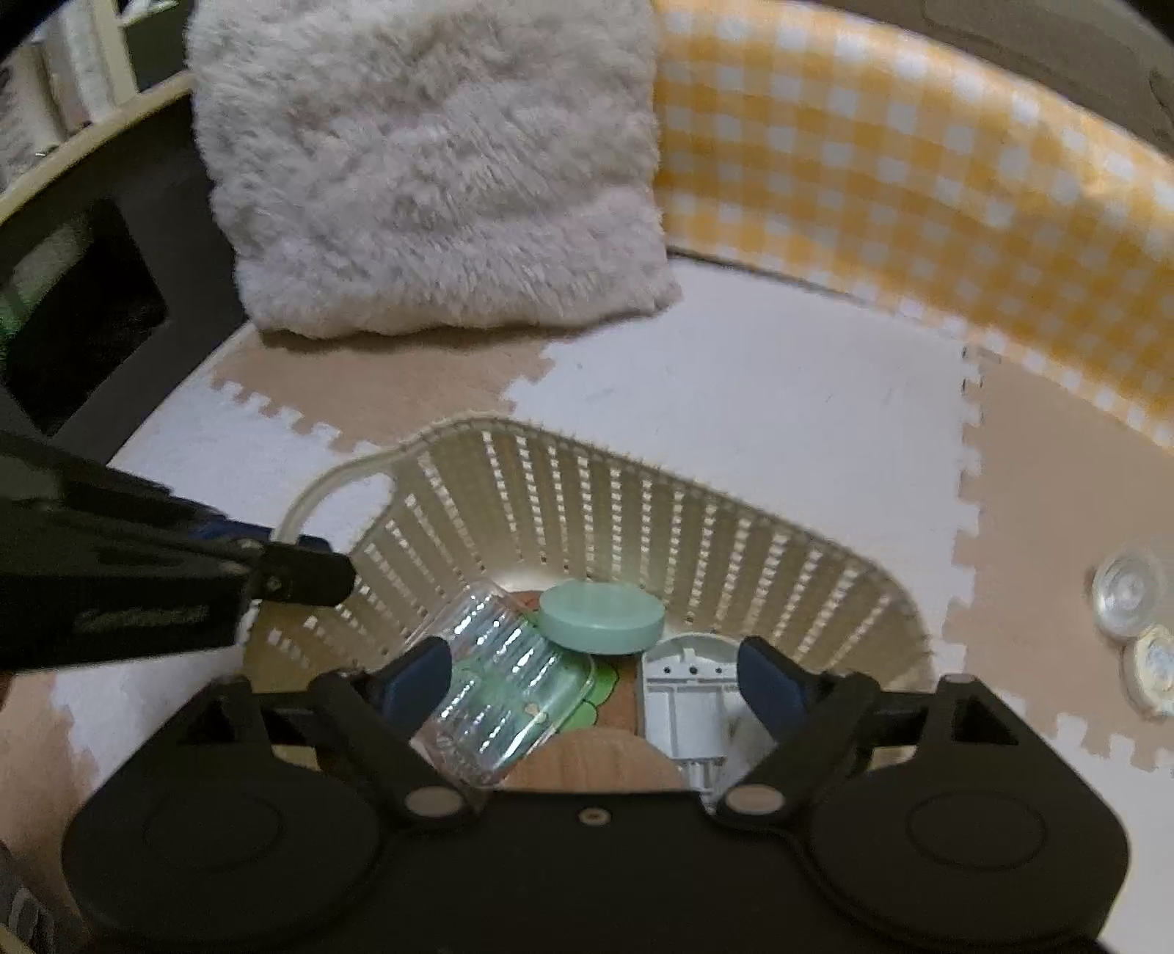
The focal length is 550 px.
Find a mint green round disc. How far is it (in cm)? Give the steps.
Pixel: (580, 614)
Opposite edges: (539, 613), (663, 622)
Apparent span = sqrt((663 - 539)**2 + (622 - 613)**2) = 124 px
Physical span ~ 4.8 cm
Distance from the camera = focal length * physical span / apparent span = 550 * 4.8 / 124 = 21.3 cm
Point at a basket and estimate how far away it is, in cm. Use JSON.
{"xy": [519, 505], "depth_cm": 22.8}
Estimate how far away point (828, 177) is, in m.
0.308
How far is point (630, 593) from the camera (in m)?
0.226
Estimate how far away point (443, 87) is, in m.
0.240
